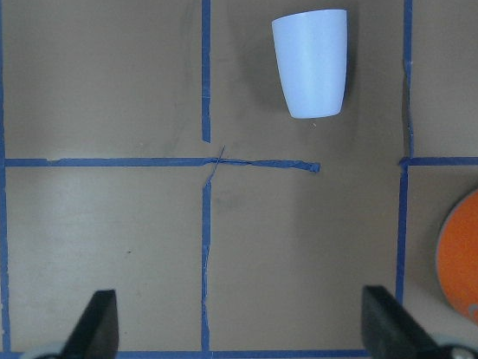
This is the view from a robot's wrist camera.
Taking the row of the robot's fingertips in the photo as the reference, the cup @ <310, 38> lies above it.
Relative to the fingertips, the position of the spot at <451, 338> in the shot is lower.
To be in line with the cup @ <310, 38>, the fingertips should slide 9.1cm to the right.
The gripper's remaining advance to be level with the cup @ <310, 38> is 26.5cm.
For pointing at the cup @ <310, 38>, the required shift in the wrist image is up.
